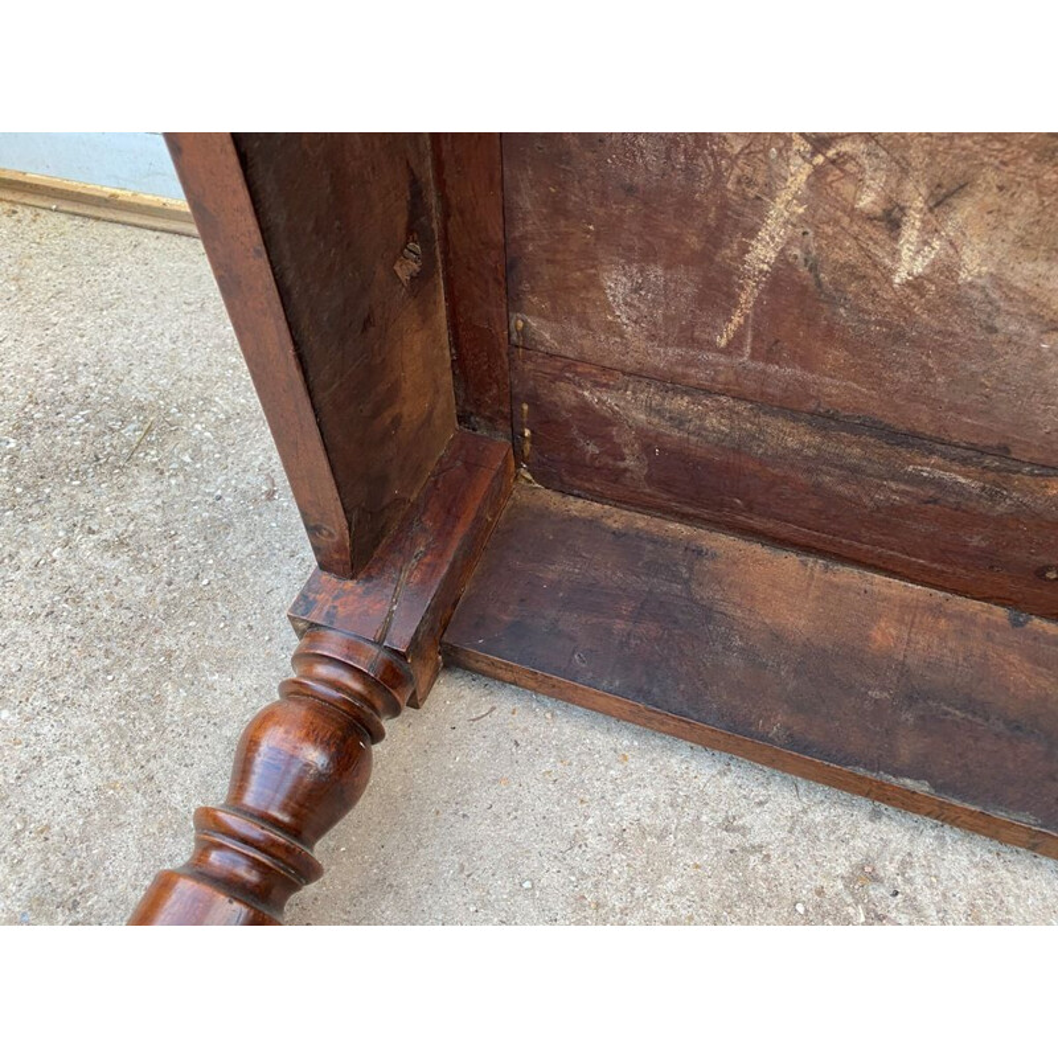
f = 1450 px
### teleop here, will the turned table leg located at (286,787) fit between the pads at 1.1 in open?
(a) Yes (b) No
b

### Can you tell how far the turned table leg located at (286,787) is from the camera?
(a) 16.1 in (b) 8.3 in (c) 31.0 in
c

